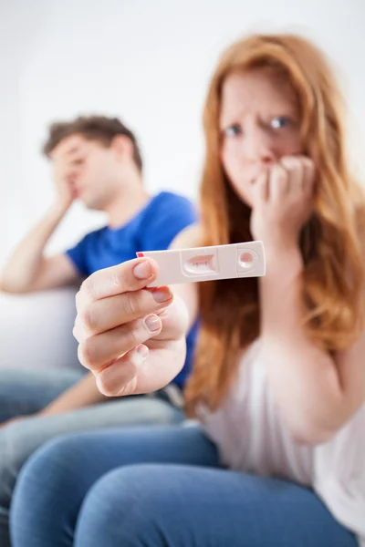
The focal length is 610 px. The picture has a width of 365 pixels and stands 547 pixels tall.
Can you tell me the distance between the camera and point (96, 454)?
2.22ft

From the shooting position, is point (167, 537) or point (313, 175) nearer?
point (167, 537)

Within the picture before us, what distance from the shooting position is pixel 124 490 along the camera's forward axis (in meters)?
0.58

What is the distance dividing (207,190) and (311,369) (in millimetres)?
298

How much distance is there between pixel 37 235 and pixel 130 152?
0.20m

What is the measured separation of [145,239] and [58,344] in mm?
222

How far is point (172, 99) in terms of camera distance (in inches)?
37.7

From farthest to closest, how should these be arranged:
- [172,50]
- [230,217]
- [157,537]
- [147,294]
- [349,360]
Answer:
[172,50] > [230,217] > [349,360] > [157,537] > [147,294]

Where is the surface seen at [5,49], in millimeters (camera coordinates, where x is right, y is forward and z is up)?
(-280, 968, 355)

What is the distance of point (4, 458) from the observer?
764 mm

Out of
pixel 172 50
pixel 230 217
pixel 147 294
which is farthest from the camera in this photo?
pixel 172 50

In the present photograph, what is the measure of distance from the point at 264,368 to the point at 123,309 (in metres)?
0.36

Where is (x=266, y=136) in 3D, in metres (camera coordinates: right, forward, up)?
(0.11, 0.78, 0.18)

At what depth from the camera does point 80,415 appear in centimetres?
85

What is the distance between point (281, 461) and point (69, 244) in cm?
48

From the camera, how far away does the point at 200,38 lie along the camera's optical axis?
0.94 meters

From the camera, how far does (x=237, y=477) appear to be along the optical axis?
63 cm

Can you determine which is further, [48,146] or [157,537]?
[48,146]

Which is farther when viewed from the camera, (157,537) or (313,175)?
(313,175)

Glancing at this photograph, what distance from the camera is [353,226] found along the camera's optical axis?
73 centimetres

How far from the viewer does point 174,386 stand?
89 centimetres

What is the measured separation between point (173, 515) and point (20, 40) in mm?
759

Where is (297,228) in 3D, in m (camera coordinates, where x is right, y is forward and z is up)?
(0.13, 0.71, 0.05)
